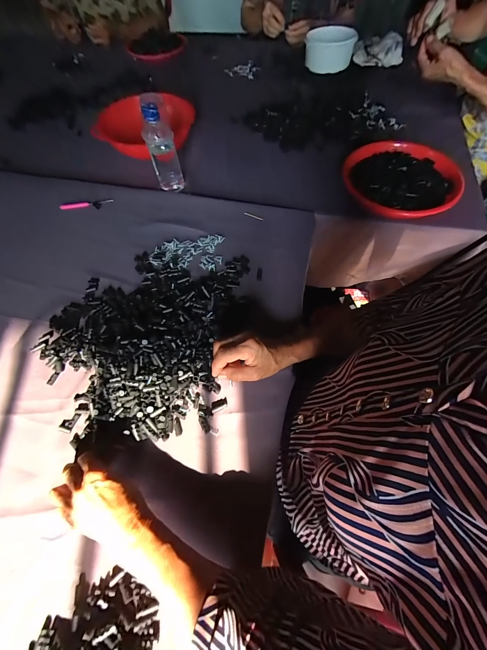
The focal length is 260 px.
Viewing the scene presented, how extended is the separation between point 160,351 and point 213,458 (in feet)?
0.588

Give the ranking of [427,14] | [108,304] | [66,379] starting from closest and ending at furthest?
[66,379] < [108,304] < [427,14]

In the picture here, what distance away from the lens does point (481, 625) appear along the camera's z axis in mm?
129

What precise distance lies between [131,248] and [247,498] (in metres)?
0.503

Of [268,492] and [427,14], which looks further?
[427,14]

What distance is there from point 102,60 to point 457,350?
1.551 meters

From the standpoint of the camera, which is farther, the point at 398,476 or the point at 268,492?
the point at 268,492

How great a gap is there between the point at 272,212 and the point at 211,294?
262 millimetres

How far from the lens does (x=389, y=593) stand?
7.17 inches

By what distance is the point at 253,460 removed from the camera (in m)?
0.379

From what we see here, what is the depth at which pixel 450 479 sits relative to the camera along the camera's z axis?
0.155 metres

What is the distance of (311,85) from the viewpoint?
87.1 centimetres

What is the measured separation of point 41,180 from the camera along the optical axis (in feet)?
2.068

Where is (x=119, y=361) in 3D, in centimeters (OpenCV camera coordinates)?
(-19.0, 5.7, 40.7)

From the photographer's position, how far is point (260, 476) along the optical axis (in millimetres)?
372

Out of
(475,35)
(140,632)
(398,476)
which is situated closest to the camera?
(398,476)

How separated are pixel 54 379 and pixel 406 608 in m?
0.494

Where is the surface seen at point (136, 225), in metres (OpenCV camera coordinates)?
(-0.237, -0.219, 0.584)

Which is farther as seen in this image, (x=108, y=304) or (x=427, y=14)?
(x=427, y=14)

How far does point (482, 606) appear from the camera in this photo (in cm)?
13.1

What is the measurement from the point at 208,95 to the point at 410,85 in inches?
25.46

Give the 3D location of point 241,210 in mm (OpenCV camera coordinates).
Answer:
(-5, -258, 601)

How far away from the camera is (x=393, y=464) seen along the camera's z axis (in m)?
0.189
